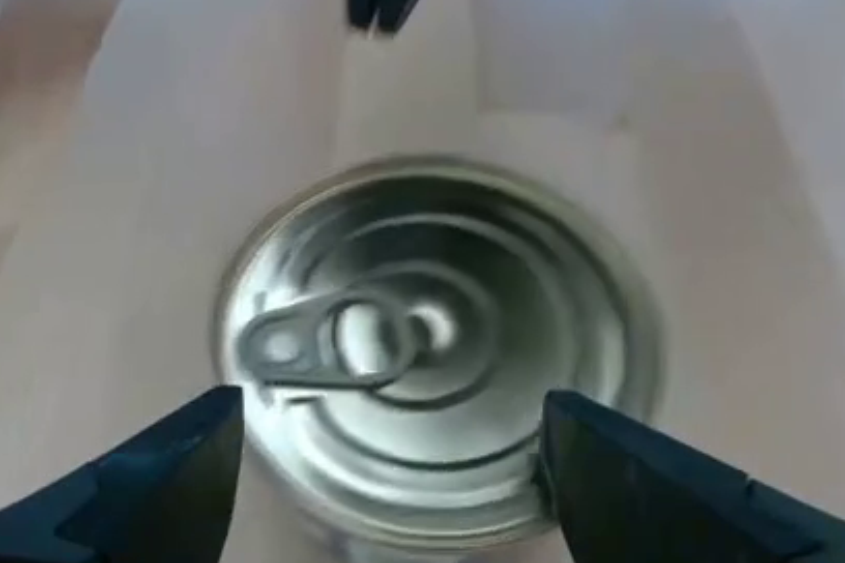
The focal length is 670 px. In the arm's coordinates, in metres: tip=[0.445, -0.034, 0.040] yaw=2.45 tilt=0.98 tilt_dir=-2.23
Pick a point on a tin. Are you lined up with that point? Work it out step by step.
Tin: pixel (442, 371)
Spot straight below the gripper: (394, 443)
Offset right in the image ≈ 0.010 m
Offset up in the image ≈ 0.013 m
Image right, in the arm's axes = (cos(yaw), sin(yaw)) = (cos(2.45), sin(2.45)) = (-0.770, 0.638)
Image up, in the arm's axes = (-sin(yaw), cos(yaw)) = (-0.638, -0.770)
Move = offset right * image right + offset up * image up = 0.010 * (-0.770, 0.638) + 0.013 * (-0.638, -0.770) = (-0.016, -0.004) m
Target = tip + move = (0.445, -0.034) + (-0.016, -0.004) = (0.429, -0.038) m
Distance to move = sqrt((-0.016)^2 + (-0.004)^2) = 0.016 m
Lined up (within 0.02 m)? 0.016 < 0.02, so yes
